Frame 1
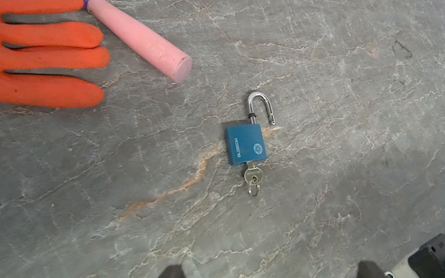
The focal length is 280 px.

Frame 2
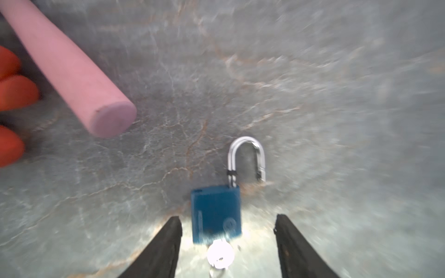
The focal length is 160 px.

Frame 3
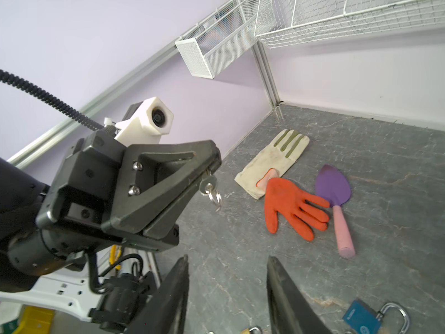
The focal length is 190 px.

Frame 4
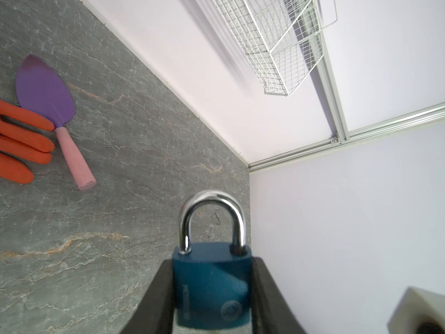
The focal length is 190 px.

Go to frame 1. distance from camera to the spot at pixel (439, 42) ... 472 mm
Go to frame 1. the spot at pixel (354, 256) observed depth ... 294 mm
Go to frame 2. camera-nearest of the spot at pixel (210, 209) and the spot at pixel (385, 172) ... The spot at pixel (210, 209)
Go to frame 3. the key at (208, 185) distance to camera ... 136 mm
